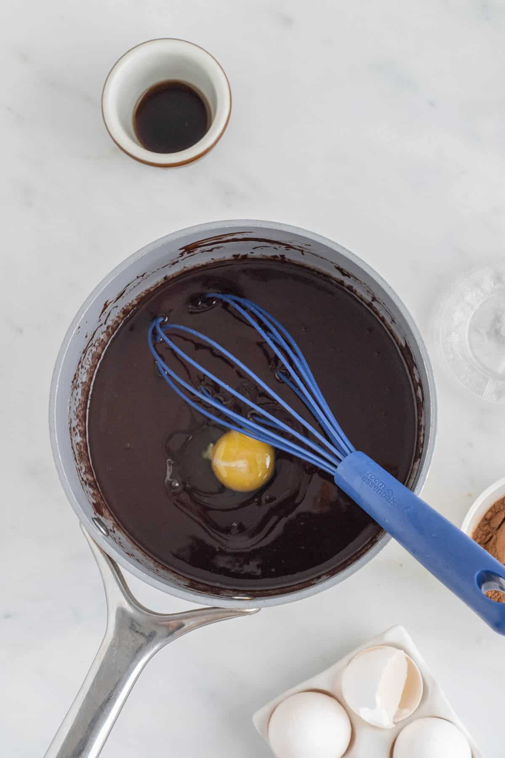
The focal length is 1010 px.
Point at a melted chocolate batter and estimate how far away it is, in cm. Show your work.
Location: (181, 436)
Endpoints: (163, 564), (338, 284)
Apparent size = √((338 − 163)² + (564 − 284)²) = 330 px
Actual size ≈ 17.4 cm
Distance from the camera = focal length × actual size ÷ apparent size = 1010 × 17.4 ÷ 330 = 53.3 cm
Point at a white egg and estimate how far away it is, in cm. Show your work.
Location: (382, 686)
Endpoints: (353, 658), (411, 713)
Apparent size = √((411 − 353)² + (713 − 658)²) = 80 px
Actual size ≈ 4.6 cm
Distance from the camera = focal length × actual size ÷ apparent size = 1010 × 4.6 ÷ 80 = 58.1 cm
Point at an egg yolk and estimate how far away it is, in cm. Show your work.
Location: (241, 462)
Endpoints: (213, 448), (271, 475)
Apparent size = √((271 − 213)² + (475 − 448)²) = 64 px
Actual size ≈ 3.4 cm
Distance from the camera = focal length × actual size ÷ apparent size = 1010 × 3.4 ÷ 64 = 53.7 cm
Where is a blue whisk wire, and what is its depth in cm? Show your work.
Location: (259, 415)
Endpoints: (157, 317), (347, 455)
Apparent size = √((347 − 157)² + (455 − 317)²) = 235 px
Actual size ≈ 12.3 cm
Distance from the camera = focal length × actual size ÷ apparent size = 1010 × 12.3 ÷ 235 = 52.9 cm
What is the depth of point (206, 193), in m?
0.61
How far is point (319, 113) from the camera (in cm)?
61.3
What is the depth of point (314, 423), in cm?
53.0
